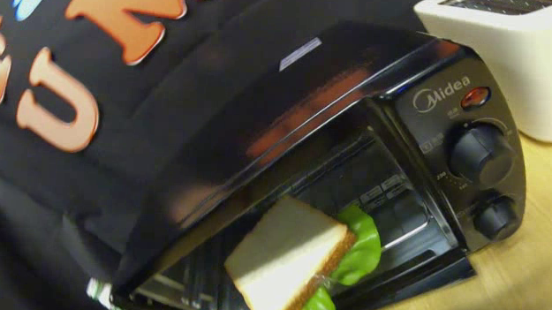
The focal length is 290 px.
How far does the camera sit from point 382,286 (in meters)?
0.184

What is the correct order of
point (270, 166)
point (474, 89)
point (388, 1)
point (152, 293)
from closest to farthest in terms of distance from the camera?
point (474, 89) → point (270, 166) → point (152, 293) → point (388, 1)

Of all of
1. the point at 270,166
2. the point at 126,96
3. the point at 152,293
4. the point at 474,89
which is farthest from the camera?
the point at 126,96

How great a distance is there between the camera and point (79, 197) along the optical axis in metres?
0.734

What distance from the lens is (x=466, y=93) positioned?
0.089m

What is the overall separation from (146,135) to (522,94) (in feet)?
2.225

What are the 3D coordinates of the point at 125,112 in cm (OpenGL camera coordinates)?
(-34.2, 12.4, -59.3)

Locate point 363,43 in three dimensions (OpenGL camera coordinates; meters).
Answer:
(0.048, 0.078, -0.156)

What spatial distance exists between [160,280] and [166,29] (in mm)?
505

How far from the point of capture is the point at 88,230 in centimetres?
73.8

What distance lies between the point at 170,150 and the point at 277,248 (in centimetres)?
53.3

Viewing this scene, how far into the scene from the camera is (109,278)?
2.284ft

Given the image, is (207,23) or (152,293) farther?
(207,23)

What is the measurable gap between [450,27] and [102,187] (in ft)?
2.804

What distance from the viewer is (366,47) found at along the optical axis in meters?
0.147

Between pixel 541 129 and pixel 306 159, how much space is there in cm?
23.5

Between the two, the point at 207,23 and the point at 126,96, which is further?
the point at 126,96

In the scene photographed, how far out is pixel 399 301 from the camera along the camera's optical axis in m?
0.188

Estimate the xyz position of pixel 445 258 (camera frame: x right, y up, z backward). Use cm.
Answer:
(11.8, -8.0, -16.5)

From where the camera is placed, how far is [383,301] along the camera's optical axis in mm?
180

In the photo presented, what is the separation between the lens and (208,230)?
0.464 feet

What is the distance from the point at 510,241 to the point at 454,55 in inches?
7.10
